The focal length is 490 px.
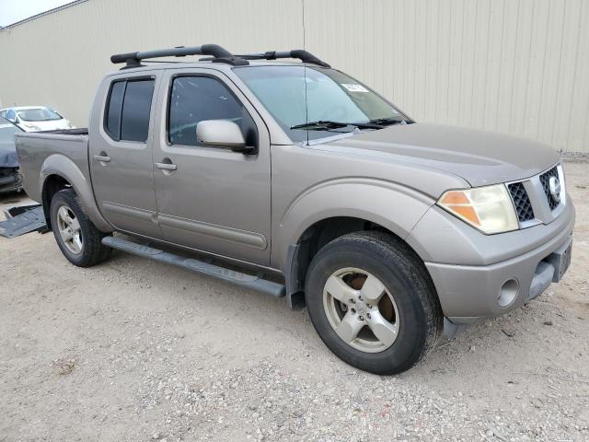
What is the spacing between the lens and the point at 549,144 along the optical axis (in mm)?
8766

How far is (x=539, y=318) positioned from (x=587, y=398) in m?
0.86

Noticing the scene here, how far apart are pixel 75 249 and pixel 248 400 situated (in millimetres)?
2987

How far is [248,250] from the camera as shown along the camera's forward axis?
3.26 m

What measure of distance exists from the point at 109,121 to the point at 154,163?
0.83 m

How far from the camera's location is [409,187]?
2.45 metres

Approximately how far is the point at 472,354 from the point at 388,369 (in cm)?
62

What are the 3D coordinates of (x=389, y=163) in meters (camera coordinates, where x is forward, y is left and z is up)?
(2.54, -0.49, 0.30)

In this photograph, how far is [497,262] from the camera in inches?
90.0

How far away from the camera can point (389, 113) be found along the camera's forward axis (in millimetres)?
3797

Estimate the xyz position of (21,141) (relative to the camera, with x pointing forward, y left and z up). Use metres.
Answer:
(5.11, 2.84, 0.83)

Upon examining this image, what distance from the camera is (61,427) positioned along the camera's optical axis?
254 centimetres

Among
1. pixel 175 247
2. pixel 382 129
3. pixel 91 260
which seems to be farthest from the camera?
pixel 91 260

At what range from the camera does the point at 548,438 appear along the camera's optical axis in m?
2.25

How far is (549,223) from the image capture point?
259 centimetres

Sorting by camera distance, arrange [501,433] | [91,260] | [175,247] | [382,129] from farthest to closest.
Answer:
[91,260] > [175,247] > [382,129] > [501,433]

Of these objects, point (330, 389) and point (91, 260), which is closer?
point (330, 389)

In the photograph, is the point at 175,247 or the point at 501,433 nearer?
the point at 501,433

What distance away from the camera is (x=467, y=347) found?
9.97ft

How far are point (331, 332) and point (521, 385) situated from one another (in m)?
1.06

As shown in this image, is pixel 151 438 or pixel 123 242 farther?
pixel 123 242

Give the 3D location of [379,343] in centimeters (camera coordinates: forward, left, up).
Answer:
(274, -48, -68)

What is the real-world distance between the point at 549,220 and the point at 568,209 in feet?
1.47
